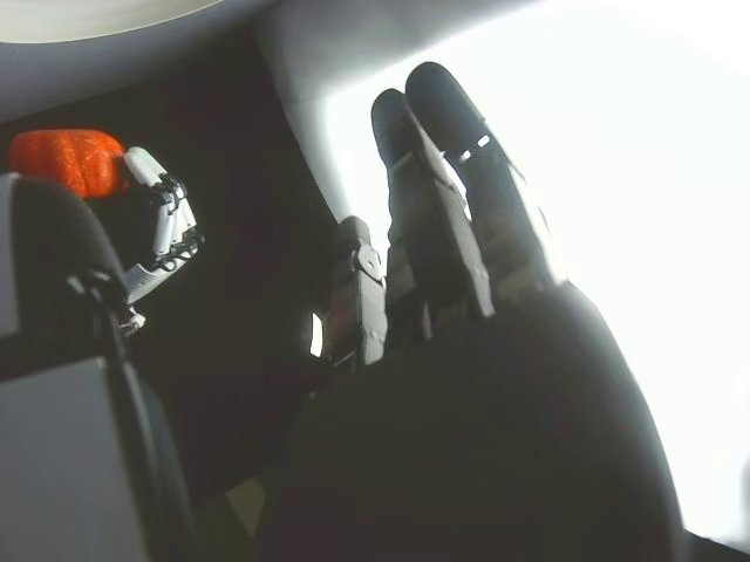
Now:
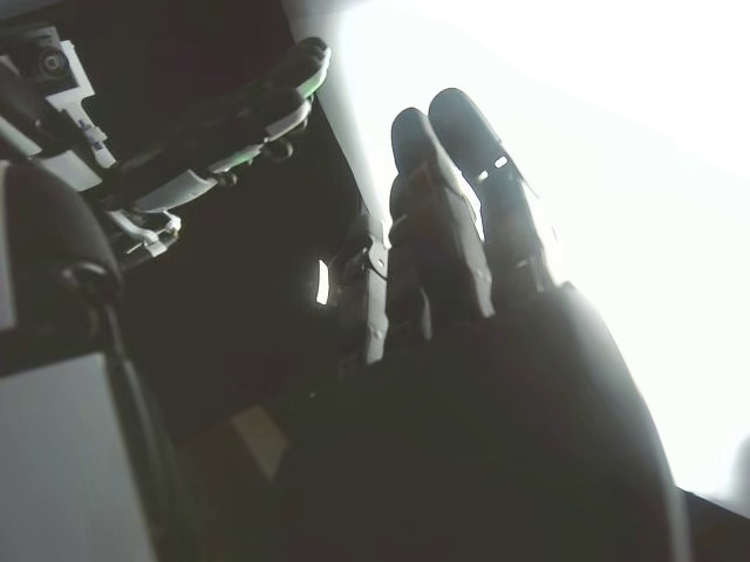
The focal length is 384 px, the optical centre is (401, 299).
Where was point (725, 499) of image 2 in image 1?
[740, 541]
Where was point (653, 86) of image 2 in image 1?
[593, 136]
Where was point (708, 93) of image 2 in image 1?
[640, 137]
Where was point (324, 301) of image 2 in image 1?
[318, 353]
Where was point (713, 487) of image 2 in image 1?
[726, 530]
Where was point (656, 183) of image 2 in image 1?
[610, 219]
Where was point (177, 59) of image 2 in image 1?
[186, 143]
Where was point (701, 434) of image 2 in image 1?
[701, 469]
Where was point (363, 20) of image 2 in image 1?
[347, 102]
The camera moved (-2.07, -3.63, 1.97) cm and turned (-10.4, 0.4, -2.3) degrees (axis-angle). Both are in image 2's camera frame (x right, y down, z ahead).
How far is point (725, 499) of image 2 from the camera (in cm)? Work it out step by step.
In image 1: (740, 541)
Lens distortion: too large to triangulate
Estimated depth ~ 51.7 cm
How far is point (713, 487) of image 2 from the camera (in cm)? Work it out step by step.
In image 1: (726, 530)
Lens distortion: too large to triangulate
Estimated depth ~ 52.0 cm
